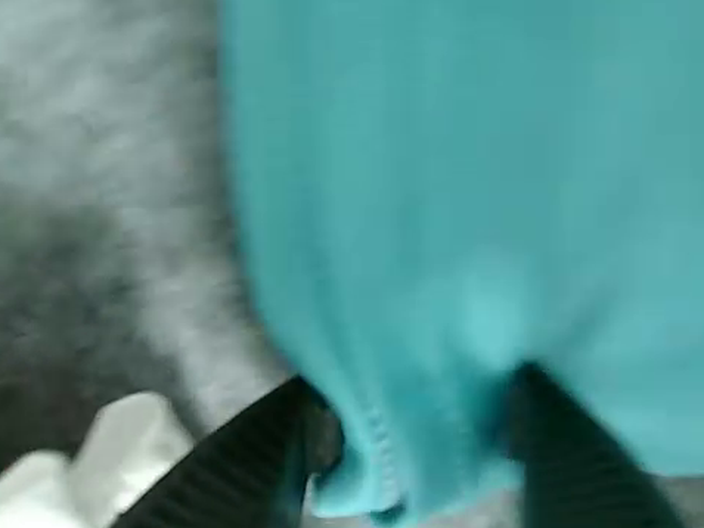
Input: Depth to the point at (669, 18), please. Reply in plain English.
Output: The depth of the point at (669, 18) is 8.7 cm.
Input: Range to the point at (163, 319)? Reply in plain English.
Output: Relative to the camera, the point at (163, 319) sits at a depth of 11.0 cm.
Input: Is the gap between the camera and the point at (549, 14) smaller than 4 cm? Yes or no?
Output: no
